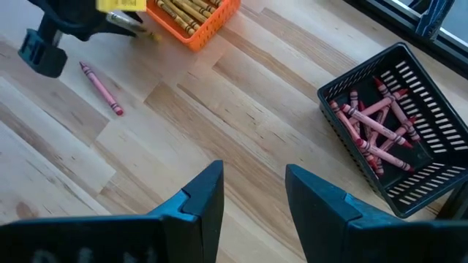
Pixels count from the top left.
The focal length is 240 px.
The separation between the fingertips and the orange basket at 195,41 measures 208mm.
Measured at the fingertips, my distance to the black basket at 408,189 is 242mm.
Of the yellow crayon at 187,28 and the reddish crayon at 346,109, the fingers are closer to the reddish crayon.
The separation between the fingertips and the red crayon at 90,74 measures 303mm.
